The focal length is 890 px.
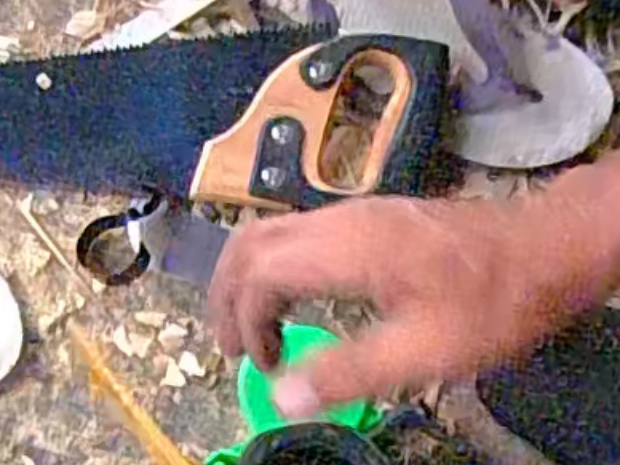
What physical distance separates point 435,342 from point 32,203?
284mm

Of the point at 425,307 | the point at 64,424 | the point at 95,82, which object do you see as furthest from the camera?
the point at 95,82

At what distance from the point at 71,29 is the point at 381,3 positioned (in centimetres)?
19.9

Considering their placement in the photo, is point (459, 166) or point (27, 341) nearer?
point (27, 341)

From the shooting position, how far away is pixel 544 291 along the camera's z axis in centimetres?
33.5

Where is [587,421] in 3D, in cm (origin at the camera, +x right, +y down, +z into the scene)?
(15.4, 10.7, 52.8)

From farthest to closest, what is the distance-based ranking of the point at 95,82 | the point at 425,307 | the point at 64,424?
the point at 95,82 > the point at 64,424 > the point at 425,307

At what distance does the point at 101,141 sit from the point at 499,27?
25.6cm

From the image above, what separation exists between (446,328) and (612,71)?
32.8 cm

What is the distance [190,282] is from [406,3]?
0.736ft

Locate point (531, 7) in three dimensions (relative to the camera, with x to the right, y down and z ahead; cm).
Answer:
(13.8, -14.3, 59.3)

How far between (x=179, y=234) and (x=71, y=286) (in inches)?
2.79

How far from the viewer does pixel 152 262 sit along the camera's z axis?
516mm

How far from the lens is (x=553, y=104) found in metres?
0.57

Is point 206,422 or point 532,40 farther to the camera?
point 532,40

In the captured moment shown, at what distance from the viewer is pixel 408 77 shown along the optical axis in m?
0.54

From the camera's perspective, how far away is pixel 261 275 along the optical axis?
1.122ft

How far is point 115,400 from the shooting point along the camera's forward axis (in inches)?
19.21

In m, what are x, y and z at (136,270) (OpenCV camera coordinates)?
(-0.101, 0.022, 0.511)

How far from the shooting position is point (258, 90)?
1.753 feet

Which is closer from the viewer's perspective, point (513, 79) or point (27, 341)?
point (27, 341)

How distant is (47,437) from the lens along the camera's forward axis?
0.47 metres

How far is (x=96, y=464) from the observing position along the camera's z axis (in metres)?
0.47
